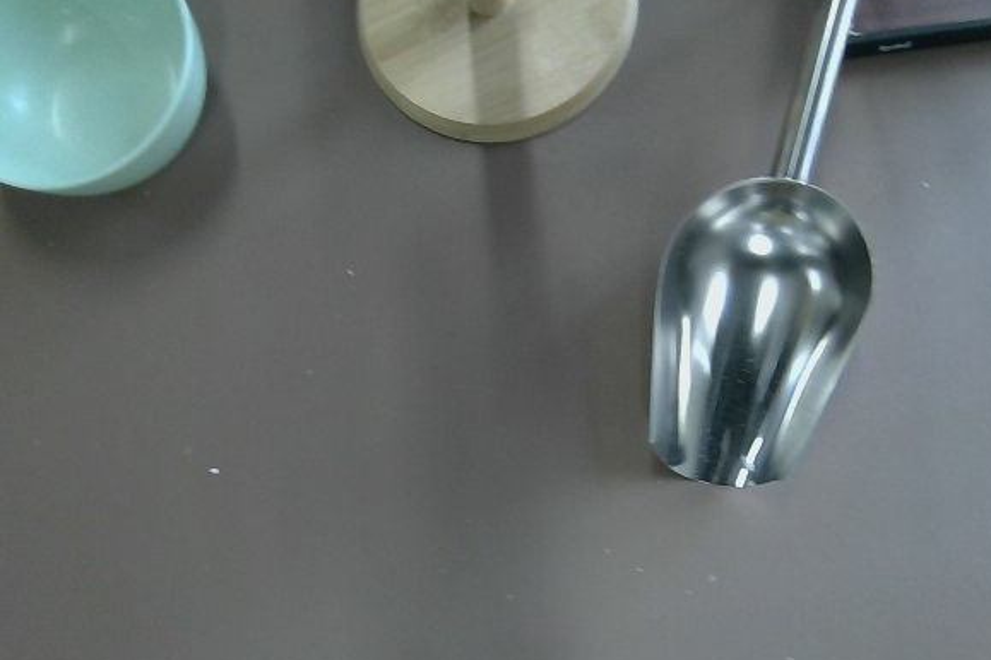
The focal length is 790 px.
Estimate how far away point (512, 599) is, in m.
0.399
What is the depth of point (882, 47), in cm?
40.6
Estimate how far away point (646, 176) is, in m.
0.414
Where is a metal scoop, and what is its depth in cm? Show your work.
Location: (765, 267)
Edge pixels: (701, 206), (870, 267)
Span in pixels = sqrt((870 - 701)^2 + (267 - 206)^2) = 180 px
Actual span ≈ 8.3 cm
Depth = focal length * actual span / span in pixels = 790 * 8.3 / 180 = 36.4 cm
